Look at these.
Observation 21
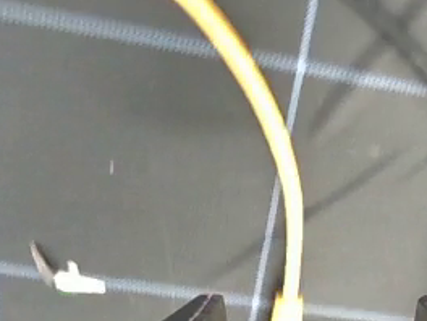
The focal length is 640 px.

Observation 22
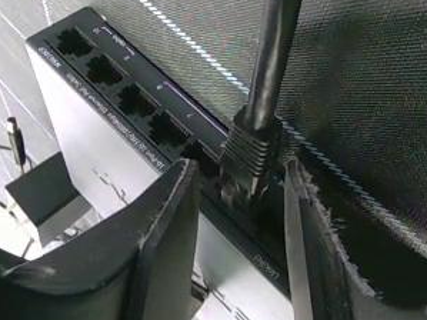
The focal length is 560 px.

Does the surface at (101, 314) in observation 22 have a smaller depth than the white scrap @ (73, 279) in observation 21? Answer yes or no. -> yes
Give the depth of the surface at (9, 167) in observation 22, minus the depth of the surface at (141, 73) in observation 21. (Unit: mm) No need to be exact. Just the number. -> 400
